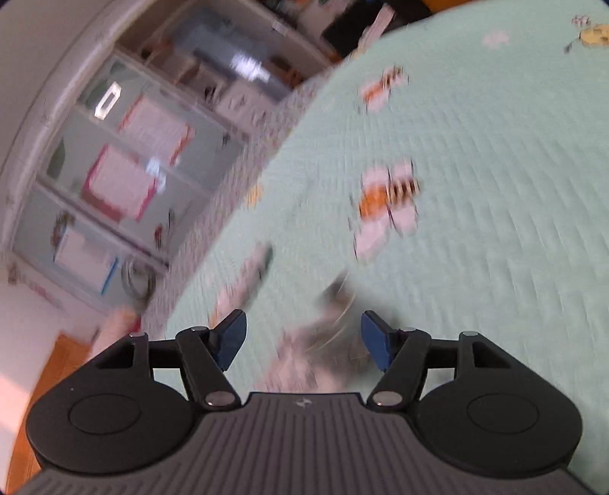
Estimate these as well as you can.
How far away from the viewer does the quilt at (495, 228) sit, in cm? 21.6 cm.
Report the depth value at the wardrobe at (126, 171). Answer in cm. 199.0 cm.
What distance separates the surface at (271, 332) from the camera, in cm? 28.0 cm.
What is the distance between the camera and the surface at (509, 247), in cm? 19.4 cm.
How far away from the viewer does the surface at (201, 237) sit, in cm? 63.2 cm.
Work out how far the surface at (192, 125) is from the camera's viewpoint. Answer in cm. 206.2 cm.
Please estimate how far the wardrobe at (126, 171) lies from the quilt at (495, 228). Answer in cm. 254.7 cm.
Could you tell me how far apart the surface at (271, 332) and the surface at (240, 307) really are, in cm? 8.1 cm.
